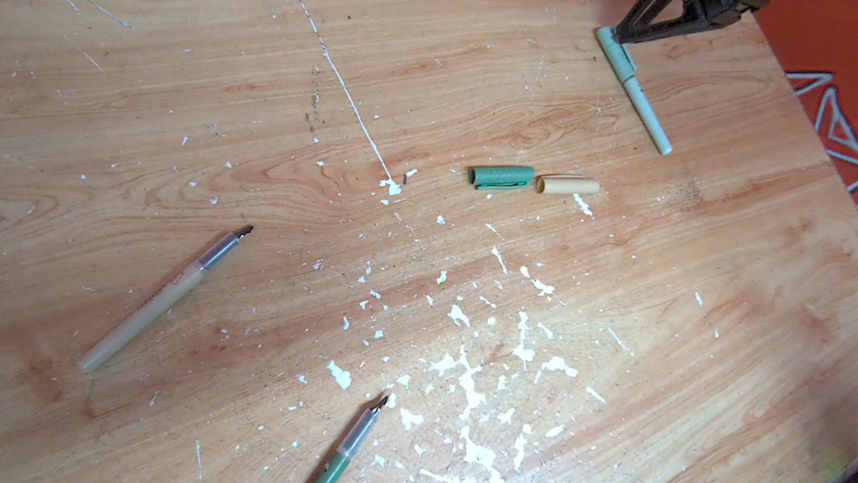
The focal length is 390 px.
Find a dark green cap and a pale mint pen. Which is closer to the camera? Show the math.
Dark green cap: at (502, 176), depth: about 32.4 cm
Pale mint pen: at (647, 112), depth: about 39.6 cm
Compare the depths: 32.4 < 39.6
Answer: dark green cap
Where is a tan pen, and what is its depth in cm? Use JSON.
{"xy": [163, 301], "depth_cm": 23.9}
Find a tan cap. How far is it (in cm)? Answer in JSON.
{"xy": [568, 185], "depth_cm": 34.2}
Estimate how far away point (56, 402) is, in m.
0.219
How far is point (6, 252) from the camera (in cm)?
22.9
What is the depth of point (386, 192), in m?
0.304
